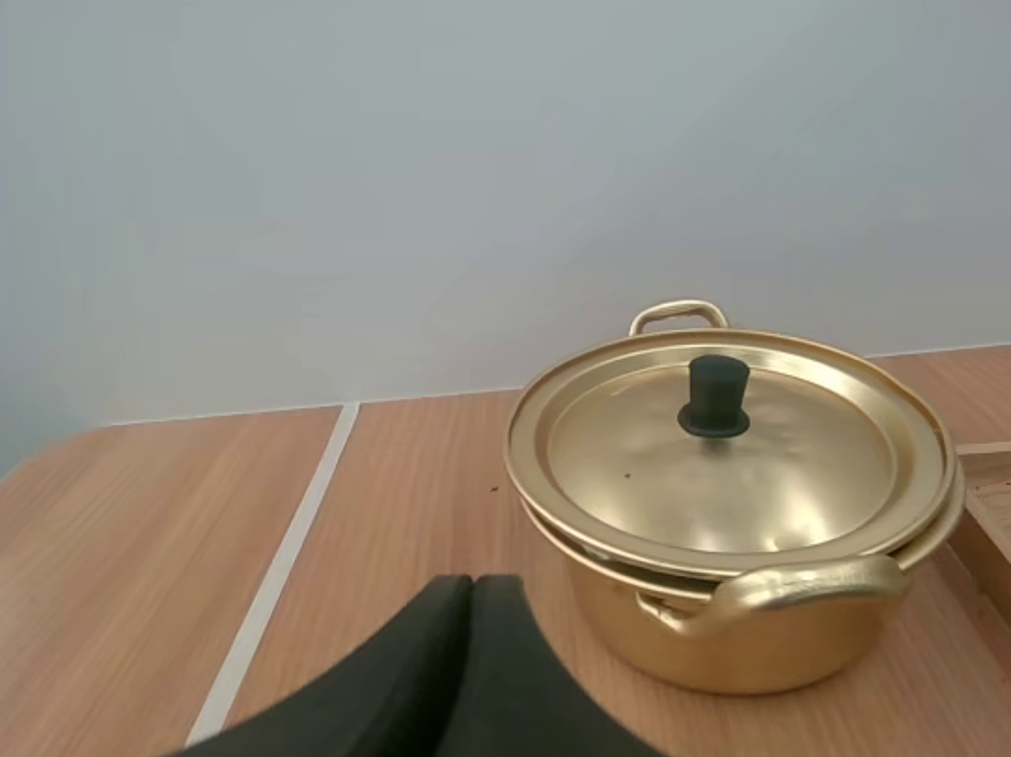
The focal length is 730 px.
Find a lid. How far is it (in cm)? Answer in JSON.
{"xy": [717, 454], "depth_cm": 26.6}
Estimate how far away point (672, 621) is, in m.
0.23
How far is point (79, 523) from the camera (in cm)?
40.7
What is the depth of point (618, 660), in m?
0.29
